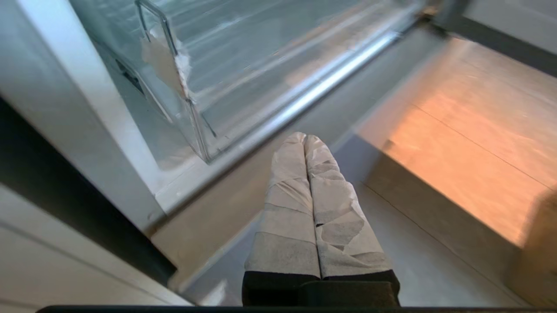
From the camera, how far is the point at <542, 151> (cm)? Format: JSON
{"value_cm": 137.3}
Tell me how far into the scene the point at <160, 161> sits, measured from the camera. In cm, please. Format: JSON
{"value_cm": 28.1}
Please tell me the depth of the point at <197, 207> as seen from the camera. In cm, please. Format: JSON
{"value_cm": 31.8}
camera to the point at <380, 188> distance pls
In cm, please. Format: JSON
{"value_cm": 123.9}
Okay, the point at <221, 84> versus the point at <465, 183>: which one's closer to the camera? Format: JSON
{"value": "point at <221, 84>"}
Given 31 cm, is the point at <93, 139> nearer the camera than that? Format: JSON
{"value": true}
